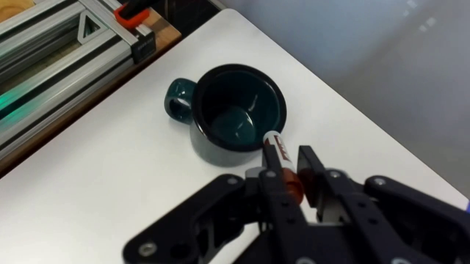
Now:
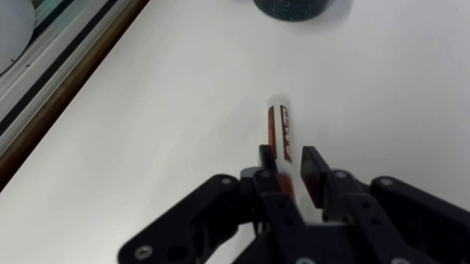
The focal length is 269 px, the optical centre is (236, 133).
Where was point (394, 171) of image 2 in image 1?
out of view
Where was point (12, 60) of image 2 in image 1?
out of view
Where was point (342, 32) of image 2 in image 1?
hidden
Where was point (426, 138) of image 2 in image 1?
out of view
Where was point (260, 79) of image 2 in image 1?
hidden
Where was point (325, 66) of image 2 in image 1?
hidden
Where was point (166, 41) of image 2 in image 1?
[96, 152]
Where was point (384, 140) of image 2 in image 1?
out of view
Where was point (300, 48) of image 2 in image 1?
hidden
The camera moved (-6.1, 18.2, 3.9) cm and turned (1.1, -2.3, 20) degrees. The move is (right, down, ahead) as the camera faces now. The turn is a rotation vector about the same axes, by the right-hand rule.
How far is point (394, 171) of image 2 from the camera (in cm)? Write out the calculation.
In image 1: out of view, so can't triangulate
Depth by eye ≈ 23.1 cm
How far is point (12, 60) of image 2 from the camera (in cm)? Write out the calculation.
In image 1: out of view, so can't triangulate
Depth by eye ≈ 21.4 cm
